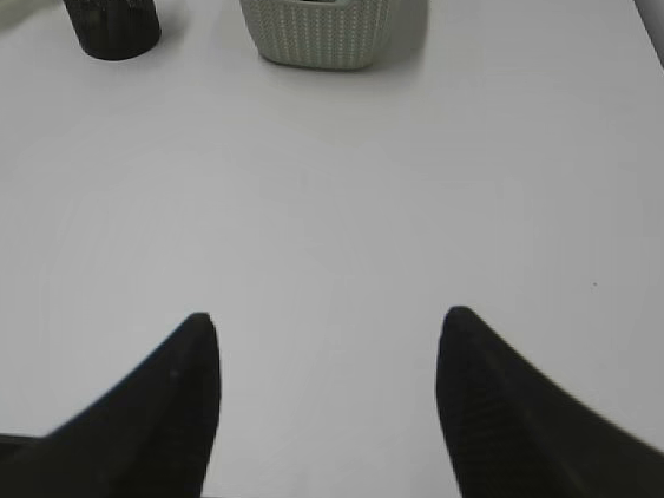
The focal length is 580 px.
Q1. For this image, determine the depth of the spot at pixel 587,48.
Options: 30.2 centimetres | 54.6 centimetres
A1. 54.6 centimetres

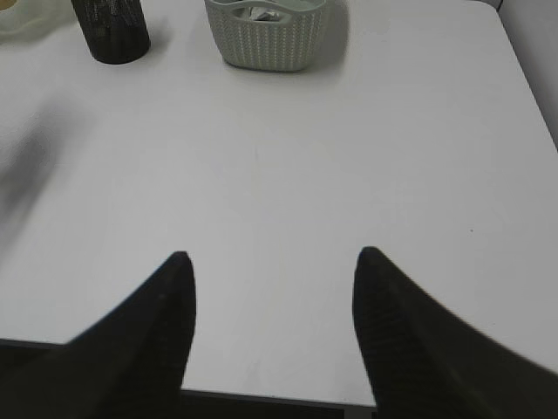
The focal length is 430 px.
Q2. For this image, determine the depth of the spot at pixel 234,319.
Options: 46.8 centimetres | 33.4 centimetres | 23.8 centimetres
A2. 33.4 centimetres

